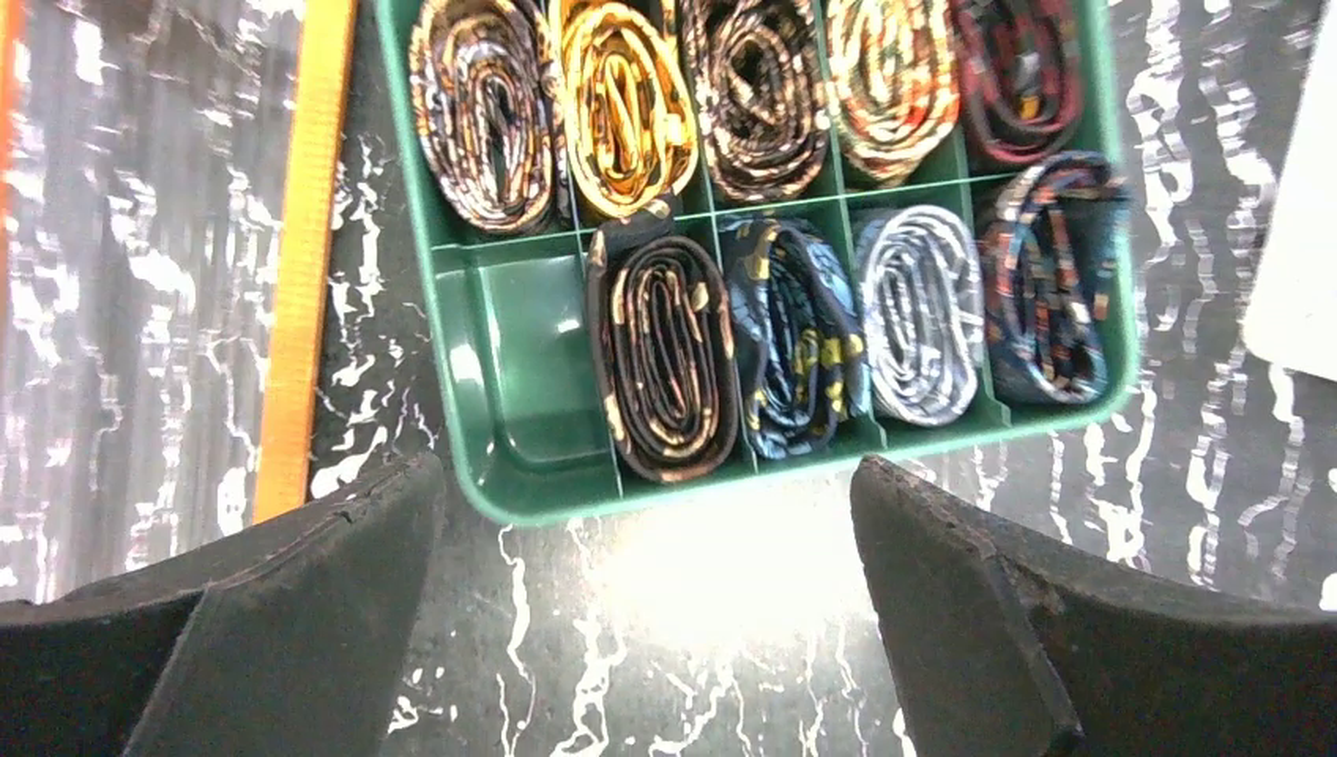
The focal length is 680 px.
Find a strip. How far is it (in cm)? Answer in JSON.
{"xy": [921, 298], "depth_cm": 32.0}
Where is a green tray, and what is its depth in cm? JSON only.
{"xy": [541, 473], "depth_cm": 35.0}
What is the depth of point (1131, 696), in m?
0.06
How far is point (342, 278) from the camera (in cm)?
34.5
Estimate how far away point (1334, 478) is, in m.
0.42
